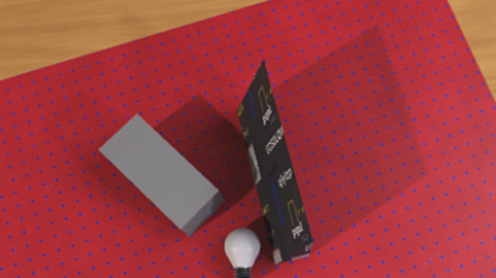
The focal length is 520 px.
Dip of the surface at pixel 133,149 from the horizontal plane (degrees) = 0
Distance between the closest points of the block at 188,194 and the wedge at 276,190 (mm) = 28
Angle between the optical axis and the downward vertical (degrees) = 20
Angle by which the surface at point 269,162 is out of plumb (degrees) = 19
